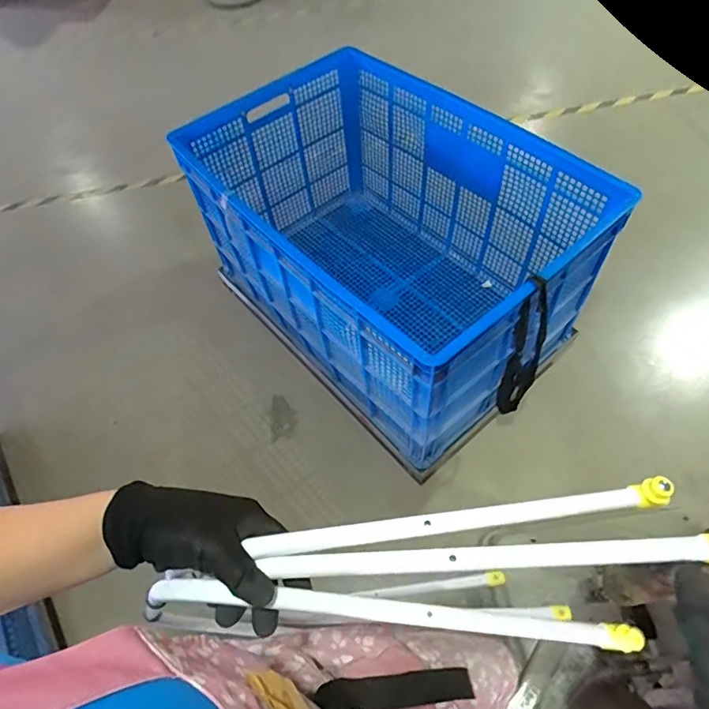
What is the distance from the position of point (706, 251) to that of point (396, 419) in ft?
4.718

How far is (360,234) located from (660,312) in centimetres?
125.5

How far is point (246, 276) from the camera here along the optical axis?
1648 millimetres

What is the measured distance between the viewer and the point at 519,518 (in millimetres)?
404

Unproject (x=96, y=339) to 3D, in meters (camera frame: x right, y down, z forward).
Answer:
(-1.032, -0.062, 1.966)

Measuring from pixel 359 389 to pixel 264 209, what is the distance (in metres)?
0.843

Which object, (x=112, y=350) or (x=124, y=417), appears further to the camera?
(x=112, y=350)

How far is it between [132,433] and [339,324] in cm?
94.0

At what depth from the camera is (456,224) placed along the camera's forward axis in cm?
170.1

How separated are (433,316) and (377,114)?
0.720 m

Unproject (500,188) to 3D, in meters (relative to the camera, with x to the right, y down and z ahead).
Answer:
(0.428, -0.489, 1.444)

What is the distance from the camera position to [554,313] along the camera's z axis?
123.6 cm

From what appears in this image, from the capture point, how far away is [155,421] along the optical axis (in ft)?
5.537

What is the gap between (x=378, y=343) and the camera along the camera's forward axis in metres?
1.045

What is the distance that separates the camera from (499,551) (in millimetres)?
371

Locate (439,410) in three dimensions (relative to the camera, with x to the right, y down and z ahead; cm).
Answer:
(19.2, 12.8, 111.0)

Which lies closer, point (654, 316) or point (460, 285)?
point (460, 285)

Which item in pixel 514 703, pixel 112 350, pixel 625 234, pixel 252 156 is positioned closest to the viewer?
pixel 514 703

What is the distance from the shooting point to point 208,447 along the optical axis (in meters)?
1.717

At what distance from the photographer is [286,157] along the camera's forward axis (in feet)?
5.613

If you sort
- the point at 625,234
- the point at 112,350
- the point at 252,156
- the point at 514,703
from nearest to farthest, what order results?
the point at 514,703, the point at 252,156, the point at 112,350, the point at 625,234

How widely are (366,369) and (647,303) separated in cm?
150.3

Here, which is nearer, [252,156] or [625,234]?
[252,156]
